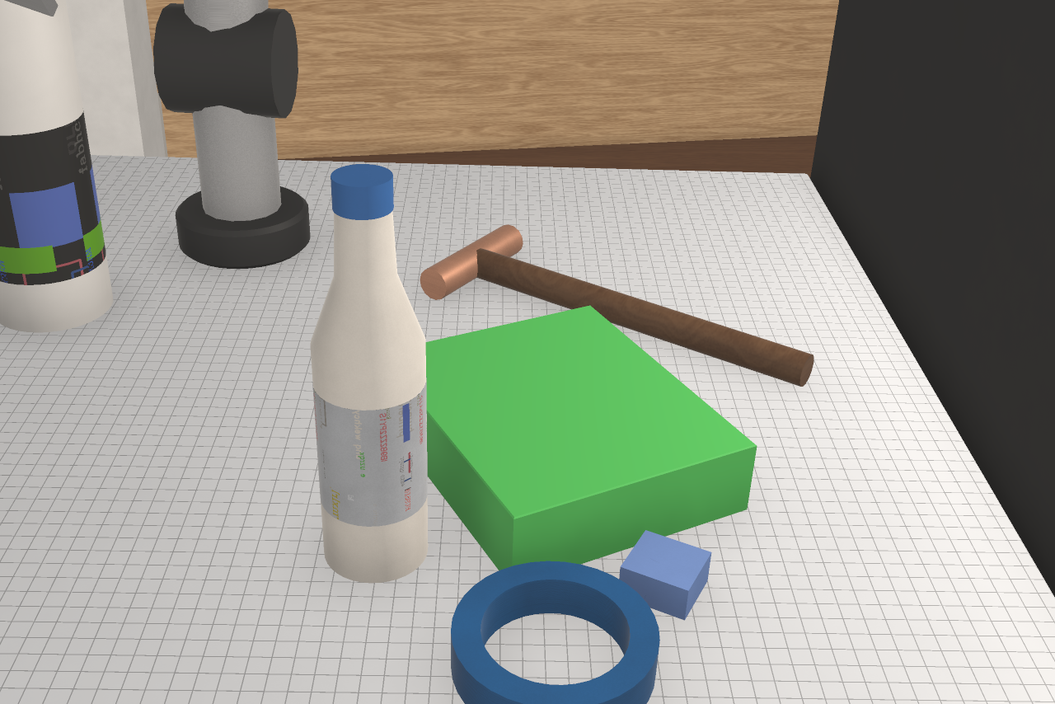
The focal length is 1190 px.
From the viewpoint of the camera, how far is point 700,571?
65.4 cm

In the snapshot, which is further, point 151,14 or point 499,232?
point 151,14

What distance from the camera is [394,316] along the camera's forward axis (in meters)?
0.60

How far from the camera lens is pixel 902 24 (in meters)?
0.97

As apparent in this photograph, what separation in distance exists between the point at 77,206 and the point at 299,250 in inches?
8.02

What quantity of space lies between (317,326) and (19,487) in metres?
0.26

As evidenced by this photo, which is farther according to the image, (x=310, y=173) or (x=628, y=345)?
(x=310, y=173)

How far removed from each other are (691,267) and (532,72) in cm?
216.8

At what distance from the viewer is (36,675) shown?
1.962ft

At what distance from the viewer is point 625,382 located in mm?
766

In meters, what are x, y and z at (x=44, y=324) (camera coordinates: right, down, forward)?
(-0.363, -0.021, 0.893)

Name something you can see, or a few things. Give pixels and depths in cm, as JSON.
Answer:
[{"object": "box", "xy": [574, 441], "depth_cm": 70.7}]

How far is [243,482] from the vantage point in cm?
74.2

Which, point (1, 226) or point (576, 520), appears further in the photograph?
point (1, 226)

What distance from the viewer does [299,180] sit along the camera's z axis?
1.17m

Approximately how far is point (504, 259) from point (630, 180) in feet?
0.91

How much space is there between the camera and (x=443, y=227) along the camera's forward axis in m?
1.08

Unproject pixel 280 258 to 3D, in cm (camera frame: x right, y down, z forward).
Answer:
(-20.9, -7.9, 100.6)
